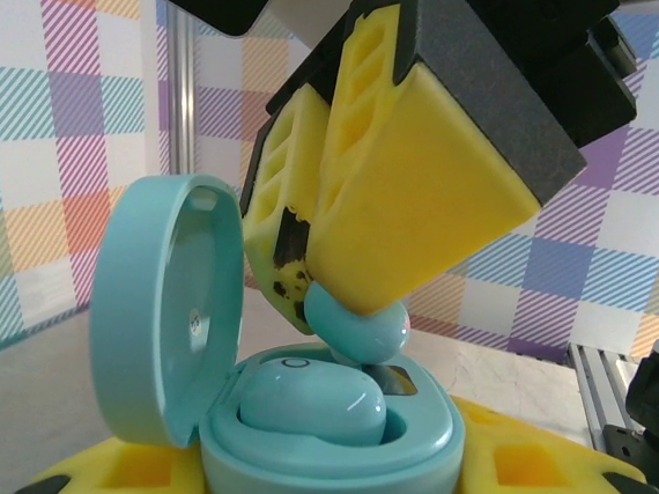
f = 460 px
### How long would a straight line from the point at (475, 24) to the point at (7, 466) be? Measure in cm.
Just about 51.4 centimetres.

### Which of the point at (475, 24) and the point at (333, 67) is the camera farther from?
Probably the point at (333, 67).

### which one is more distant the point at (112, 81) or the point at (575, 102)
The point at (112, 81) is the farther one.

### Now find how far the point at (333, 67) is from the point at (575, 102). Measure in cm.
Around 6.2 centimetres.

### Where along the depth axis is the point at (212, 57), counting from the camera? Measure in cm.
The camera is 82.3 centimetres from the point at (212, 57).

